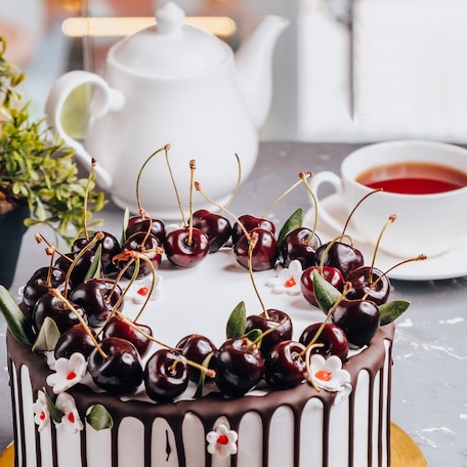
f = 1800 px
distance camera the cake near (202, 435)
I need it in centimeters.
Its depth is about 84.9 cm.

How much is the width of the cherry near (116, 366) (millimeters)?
24 mm

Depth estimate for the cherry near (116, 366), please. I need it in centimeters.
About 83.9 cm from the camera.

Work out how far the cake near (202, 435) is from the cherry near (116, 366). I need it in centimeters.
Roughly 5.3 cm.

